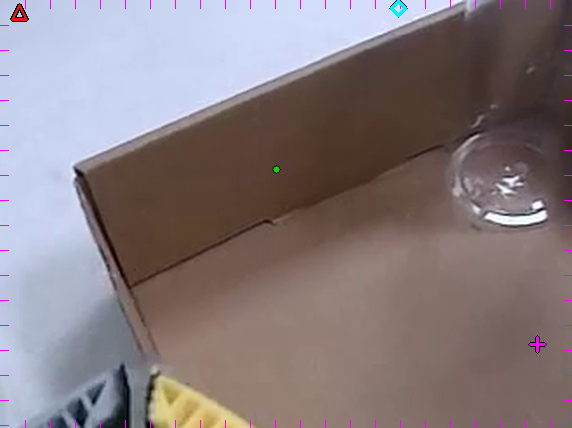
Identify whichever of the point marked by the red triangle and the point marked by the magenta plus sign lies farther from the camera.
The point marked by the red triangle.
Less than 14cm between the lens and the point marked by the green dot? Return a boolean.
False
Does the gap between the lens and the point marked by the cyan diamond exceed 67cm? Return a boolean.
False
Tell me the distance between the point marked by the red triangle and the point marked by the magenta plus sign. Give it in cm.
27.4cm.
